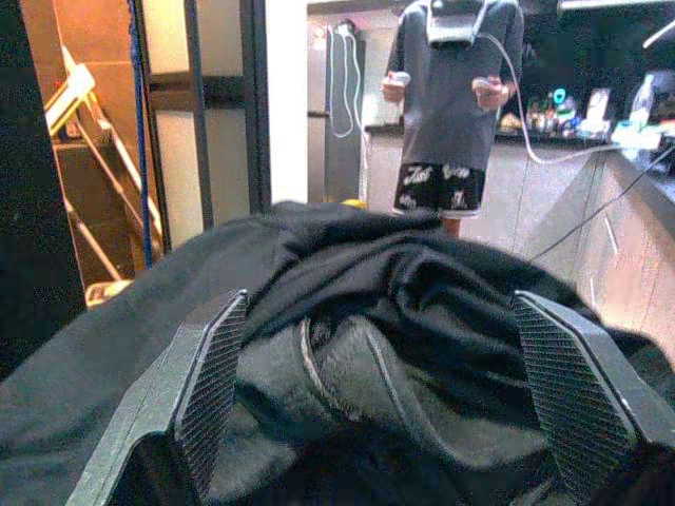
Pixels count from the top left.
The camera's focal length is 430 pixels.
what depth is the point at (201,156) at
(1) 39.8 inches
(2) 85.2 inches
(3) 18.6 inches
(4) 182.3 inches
1

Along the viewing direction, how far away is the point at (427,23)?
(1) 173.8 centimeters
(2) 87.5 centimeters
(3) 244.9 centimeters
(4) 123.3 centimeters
4

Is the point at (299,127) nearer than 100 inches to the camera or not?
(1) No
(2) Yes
2

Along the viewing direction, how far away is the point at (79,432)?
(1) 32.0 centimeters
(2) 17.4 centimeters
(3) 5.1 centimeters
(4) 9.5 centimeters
2

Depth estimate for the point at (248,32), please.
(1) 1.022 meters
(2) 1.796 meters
1

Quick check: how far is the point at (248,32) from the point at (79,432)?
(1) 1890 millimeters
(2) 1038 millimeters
2

